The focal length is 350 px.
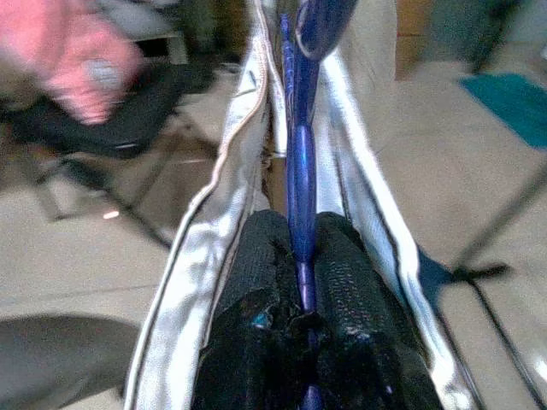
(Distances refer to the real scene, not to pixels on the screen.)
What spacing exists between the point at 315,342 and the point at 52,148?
1006 mm

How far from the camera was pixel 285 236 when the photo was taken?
0.077 meters

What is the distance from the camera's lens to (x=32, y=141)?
34.15 inches

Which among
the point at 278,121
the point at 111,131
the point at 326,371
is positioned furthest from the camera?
the point at 111,131

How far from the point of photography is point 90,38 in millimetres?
794

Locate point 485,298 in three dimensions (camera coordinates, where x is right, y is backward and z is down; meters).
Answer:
(0.536, -0.868, 0.248)

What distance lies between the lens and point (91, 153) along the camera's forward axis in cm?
83.6

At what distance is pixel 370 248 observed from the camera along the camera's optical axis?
83 millimetres

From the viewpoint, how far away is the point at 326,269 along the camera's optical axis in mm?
68

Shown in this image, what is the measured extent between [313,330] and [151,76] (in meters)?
0.984

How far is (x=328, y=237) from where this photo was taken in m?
0.078

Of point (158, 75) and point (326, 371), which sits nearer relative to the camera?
point (326, 371)

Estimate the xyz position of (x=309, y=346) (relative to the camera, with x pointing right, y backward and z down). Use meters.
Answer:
(0.006, -0.060, 0.026)

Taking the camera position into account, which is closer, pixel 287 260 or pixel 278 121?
pixel 287 260

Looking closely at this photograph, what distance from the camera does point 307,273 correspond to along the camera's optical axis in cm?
7.1

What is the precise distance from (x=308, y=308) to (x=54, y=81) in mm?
929

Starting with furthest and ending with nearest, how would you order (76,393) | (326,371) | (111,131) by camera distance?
(111,131)
(76,393)
(326,371)

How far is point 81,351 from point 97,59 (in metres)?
0.691

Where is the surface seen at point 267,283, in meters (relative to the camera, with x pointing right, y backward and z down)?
(-0.001, -0.064, 0.015)

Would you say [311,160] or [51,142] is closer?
[311,160]

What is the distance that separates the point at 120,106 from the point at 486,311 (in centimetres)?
104.9

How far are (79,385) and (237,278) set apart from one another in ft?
1.448

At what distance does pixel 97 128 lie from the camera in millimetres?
822
